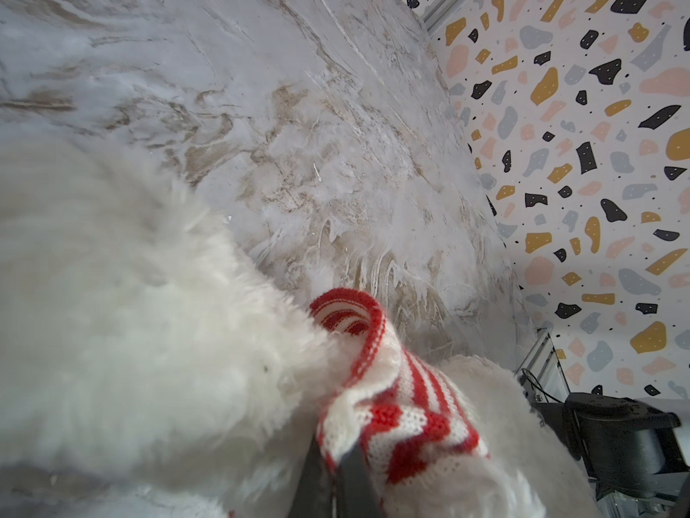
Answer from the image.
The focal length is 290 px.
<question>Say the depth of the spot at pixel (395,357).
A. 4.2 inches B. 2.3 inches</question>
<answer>A.</answer>
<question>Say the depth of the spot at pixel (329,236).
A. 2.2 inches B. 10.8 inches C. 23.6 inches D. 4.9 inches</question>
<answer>B.</answer>
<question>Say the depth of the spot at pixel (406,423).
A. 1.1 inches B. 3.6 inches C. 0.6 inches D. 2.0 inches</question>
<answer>B.</answer>
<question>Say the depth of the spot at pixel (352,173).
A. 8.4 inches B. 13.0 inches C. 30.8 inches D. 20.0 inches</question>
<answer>B.</answer>
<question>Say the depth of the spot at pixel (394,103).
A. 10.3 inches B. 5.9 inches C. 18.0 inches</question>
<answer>C.</answer>
